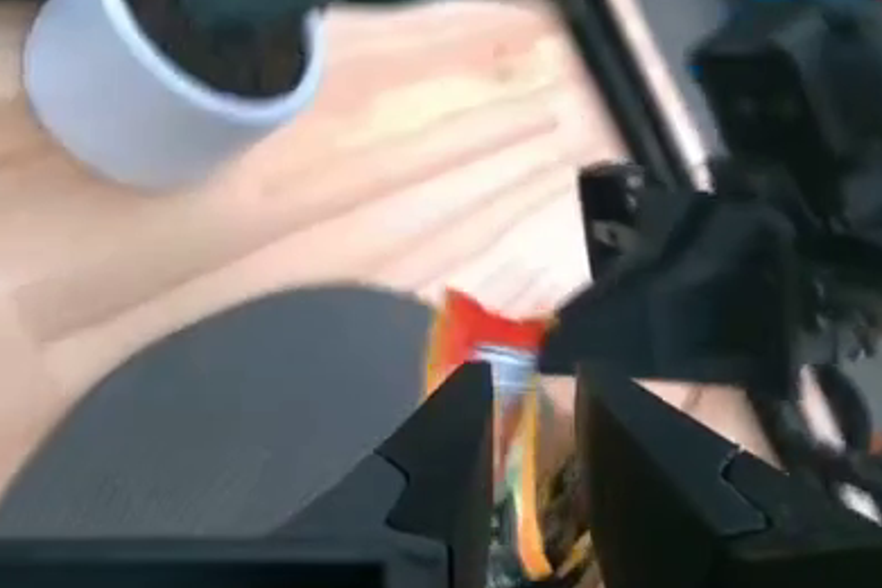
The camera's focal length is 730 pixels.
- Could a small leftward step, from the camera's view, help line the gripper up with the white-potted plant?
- yes
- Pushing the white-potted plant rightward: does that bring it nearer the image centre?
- yes
